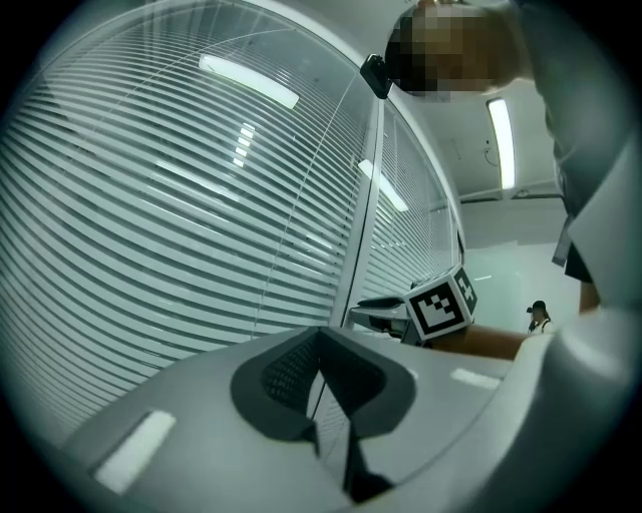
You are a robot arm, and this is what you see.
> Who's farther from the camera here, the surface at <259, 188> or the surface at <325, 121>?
I'd go with the surface at <325, 121>.
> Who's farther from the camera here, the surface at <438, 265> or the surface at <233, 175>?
I'd go with the surface at <438, 265>.
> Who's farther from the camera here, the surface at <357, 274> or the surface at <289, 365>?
I'd go with the surface at <357, 274>.
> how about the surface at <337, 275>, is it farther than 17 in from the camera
Nope.
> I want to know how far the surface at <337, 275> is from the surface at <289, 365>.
~9.9 in
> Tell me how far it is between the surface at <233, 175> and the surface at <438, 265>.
It comes to 40.1 in.
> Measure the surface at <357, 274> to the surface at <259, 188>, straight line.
Roughly 9.9 in in a straight line.
